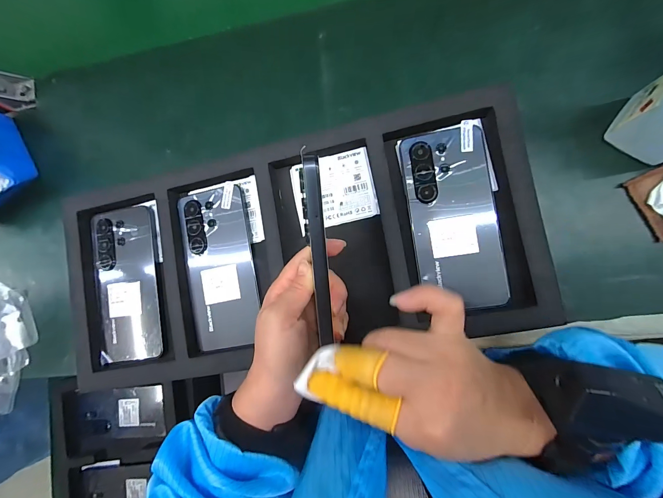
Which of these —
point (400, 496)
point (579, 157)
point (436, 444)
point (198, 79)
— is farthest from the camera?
point (198, 79)

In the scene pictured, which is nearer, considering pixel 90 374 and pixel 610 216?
pixel 610 216

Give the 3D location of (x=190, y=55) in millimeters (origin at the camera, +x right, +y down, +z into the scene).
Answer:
(-172, -236, 381)

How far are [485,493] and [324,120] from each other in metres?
0.332

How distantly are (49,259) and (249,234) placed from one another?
0.270 metres

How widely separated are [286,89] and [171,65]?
0.516 ft

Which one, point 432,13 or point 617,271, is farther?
point 432,13

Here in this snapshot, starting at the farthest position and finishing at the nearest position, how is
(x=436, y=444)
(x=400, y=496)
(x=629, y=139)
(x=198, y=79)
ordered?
(x=198, y=79), (x=629, y=139), (x=400, y=496), (x=436, y=444)

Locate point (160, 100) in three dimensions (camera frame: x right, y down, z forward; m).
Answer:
(-0.213, -0.184, 0.388)

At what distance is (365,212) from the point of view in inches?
12.49

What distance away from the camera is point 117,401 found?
0.501m

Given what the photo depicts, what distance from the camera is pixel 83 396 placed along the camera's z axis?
0.508 metres

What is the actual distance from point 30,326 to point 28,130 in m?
0.261

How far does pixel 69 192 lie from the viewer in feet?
1.254

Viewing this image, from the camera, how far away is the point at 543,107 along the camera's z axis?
303 mm

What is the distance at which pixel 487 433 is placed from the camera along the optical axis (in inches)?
7.09

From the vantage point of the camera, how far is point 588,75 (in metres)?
0.304

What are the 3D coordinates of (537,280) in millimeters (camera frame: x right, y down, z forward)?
(177, 27, 268)

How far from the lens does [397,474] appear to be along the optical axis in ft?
0.660

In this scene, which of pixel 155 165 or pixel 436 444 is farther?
pixel 155 165

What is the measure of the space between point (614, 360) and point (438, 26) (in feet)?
1.071

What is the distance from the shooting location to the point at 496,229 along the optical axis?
0.286 meters

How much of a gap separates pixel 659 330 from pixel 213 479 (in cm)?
39.5
